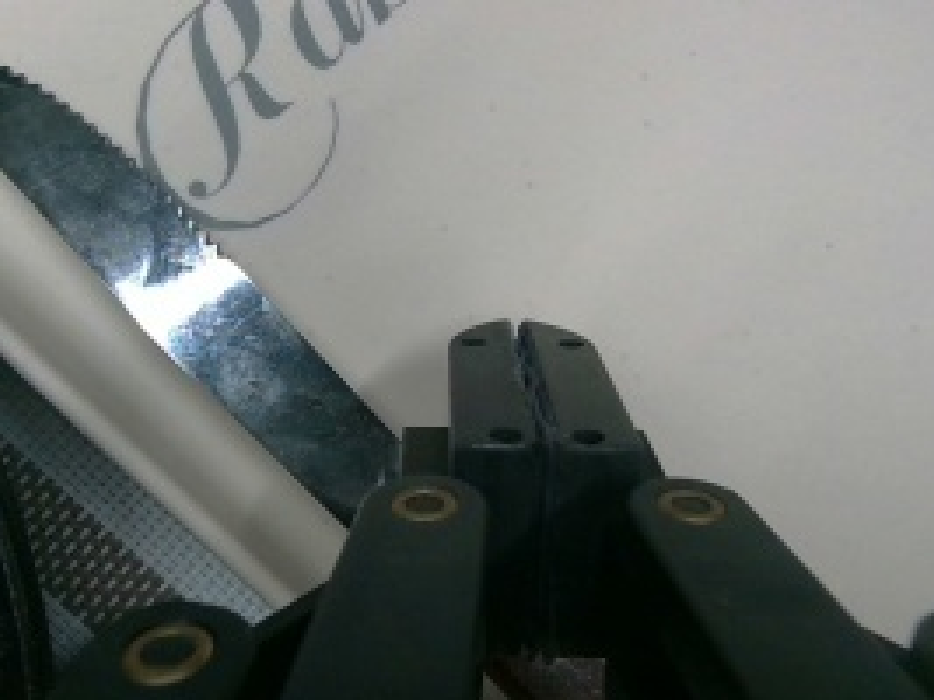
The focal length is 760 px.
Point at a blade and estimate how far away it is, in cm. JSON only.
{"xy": [201, 309], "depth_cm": 10.7}
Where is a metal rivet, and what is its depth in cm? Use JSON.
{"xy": [148, 673], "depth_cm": 5.8}
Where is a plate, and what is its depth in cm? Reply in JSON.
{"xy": [851, 204], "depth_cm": 12.0}
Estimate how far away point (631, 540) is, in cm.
7.5
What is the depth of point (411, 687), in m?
0.054
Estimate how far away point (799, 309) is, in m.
0.117
